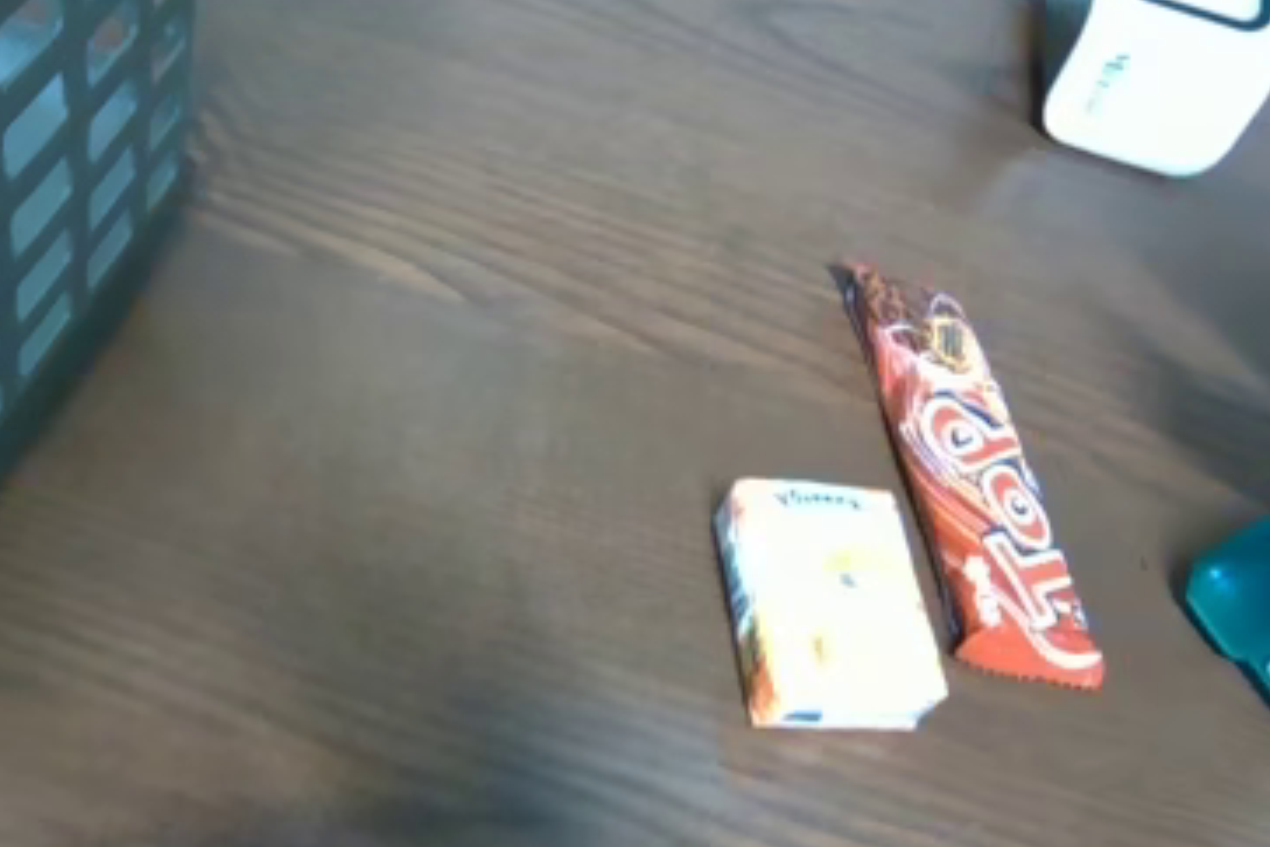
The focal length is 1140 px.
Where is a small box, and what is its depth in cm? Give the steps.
Pixel: (823, 593)
Opposite edges: (808, 483), (852, 727)
Size in the image = sqrt((852 - 808)**2 + (727 - 483)**2) = 248 px
Physical size ~ 7.6 cm
Distance from the camera = focal length * physical size / size in the image = 1140 * 7.6 / 248 = 34.9 cm
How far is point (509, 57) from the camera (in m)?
0.48
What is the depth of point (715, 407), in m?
0.40
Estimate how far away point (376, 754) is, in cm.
30.7
